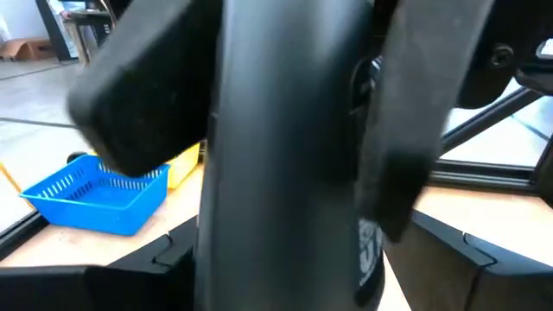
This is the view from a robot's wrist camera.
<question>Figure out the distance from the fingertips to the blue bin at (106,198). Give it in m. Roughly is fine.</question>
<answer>Around 0.44 m</answer>
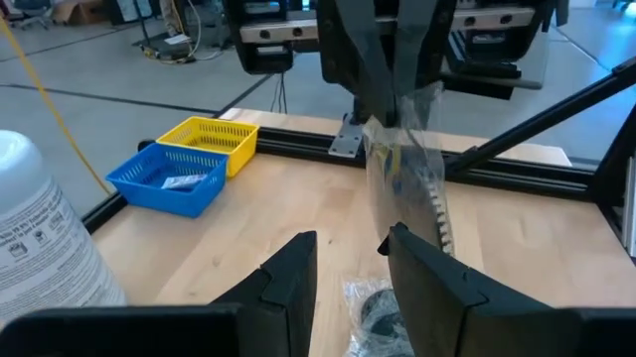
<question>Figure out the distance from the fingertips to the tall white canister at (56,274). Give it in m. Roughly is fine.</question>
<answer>Around 0.29 m</answer>
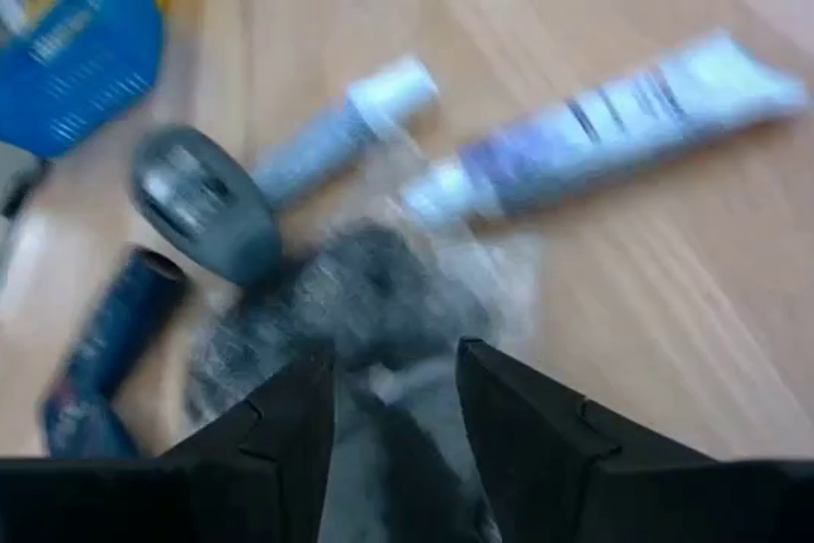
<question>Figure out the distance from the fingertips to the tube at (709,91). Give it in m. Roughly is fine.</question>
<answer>Around 0.11 m</answer>
